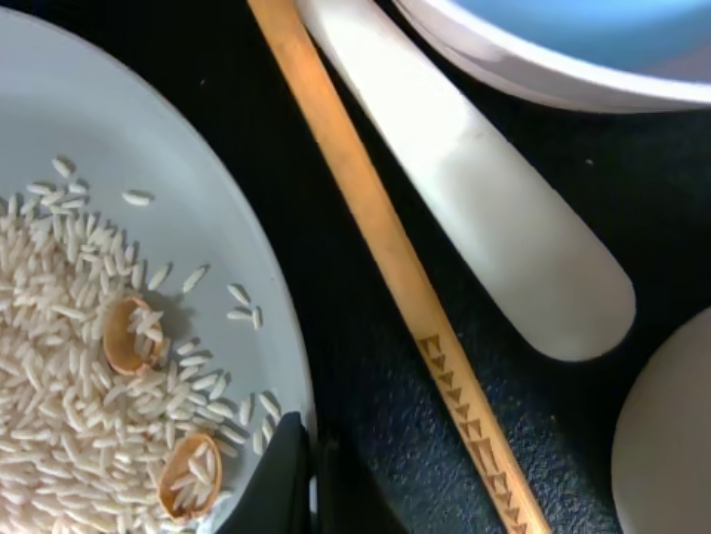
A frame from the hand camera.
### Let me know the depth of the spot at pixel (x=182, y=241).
By my estimate, the spot at pixel (x=182, y=241) is 11.1 centimeters from the camera.

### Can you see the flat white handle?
yes

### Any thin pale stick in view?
yes

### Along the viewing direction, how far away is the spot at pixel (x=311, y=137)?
Looking through the camera, the spot at pixel (x=311, y=137) is about 10.7 centimeters away.

